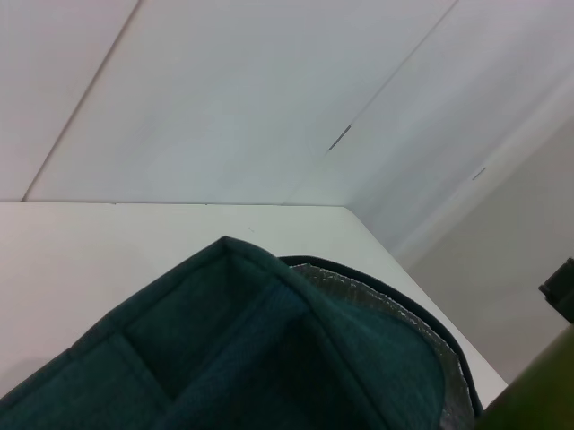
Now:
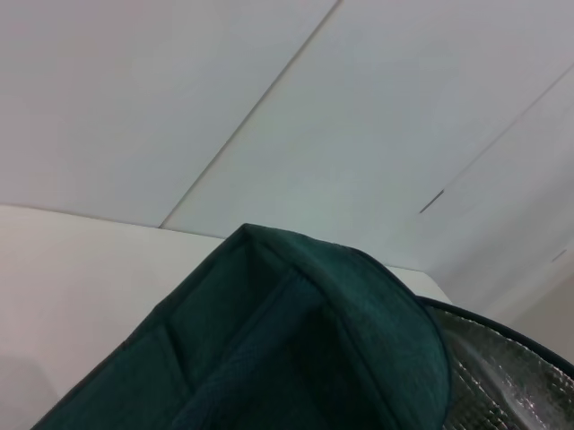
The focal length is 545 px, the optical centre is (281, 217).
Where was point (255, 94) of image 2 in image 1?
[104, 44]
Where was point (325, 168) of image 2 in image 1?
[212, 117]
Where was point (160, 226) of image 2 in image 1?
[23, 198]
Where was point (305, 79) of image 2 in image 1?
[164, 22]
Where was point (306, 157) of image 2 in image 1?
[186, 107]
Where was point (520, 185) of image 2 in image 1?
[432, 112]
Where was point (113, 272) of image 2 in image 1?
out of view
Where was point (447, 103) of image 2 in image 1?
[340, 36]
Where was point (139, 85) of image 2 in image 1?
out of view
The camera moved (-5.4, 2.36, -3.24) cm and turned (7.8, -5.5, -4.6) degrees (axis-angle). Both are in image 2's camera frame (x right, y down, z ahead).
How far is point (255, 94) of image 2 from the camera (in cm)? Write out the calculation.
Same point in image 1: (104, 44)
Lens distortion: small
With the camera's turn undone = (104, 44) rotated by (-7.8, 5.5, 4.6) degrees = (176, 115)
Parallax in x = 176 - 255 = -79 px
Pixels from centre = 176 - 281 = -105 px
Depth = (focal length * move right - pixels from centre * move ahead) / parallax = (545 * (-5.4) - (-105) * (-3.24)) / (-79) = (-2943 - 340.2) / (-79) = -3283.2 / (-79) = 41.6 cm
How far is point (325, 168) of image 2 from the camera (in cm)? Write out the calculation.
Same point in image 1: (212, 117)
Lens distortion: small
With the camera's turn undone = (212, 117) rotated by (-7.8, 5.5, 4.6) degrees = (270, 190)
Parallax in x = 270 - 325 = -55 px
Pixels from centre = 270 - 281 = -11 px
Depth = (focal length * move right - pixels from centre * move ahead) / parallax = (545 * (-5.4) - (-11) * (-3.24)) / (-55) = (-2943 - 35.64) / (-55) = -2978.64 / (-55) = 54.2 cm
